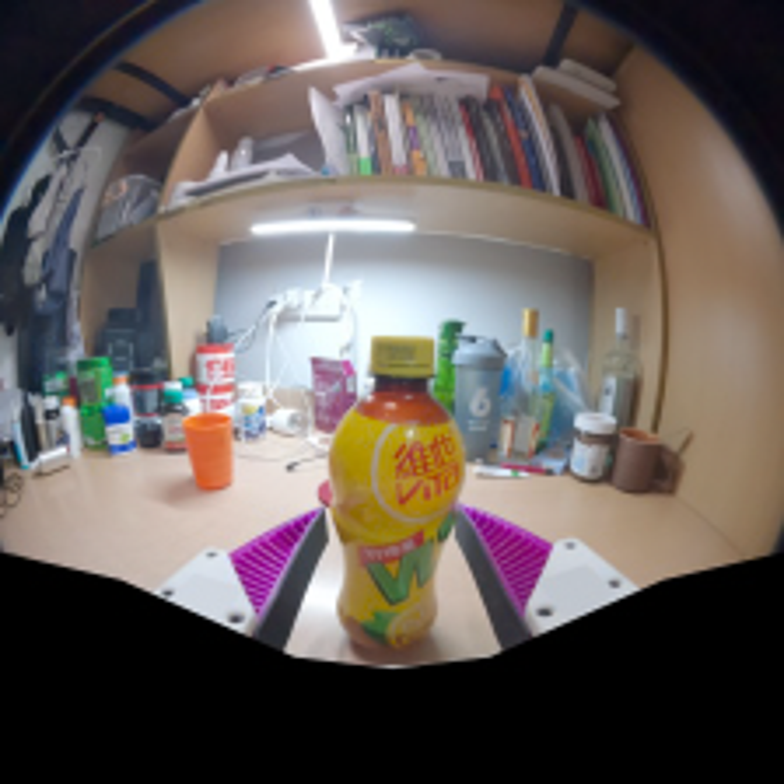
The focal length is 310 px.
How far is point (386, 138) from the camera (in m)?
0.401
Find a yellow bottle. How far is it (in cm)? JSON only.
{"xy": [393, 519], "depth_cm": 12.1}
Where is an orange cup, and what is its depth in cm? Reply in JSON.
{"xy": [211, 449], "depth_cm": 34.2}
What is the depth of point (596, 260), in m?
0.606
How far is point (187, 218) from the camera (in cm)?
42.5
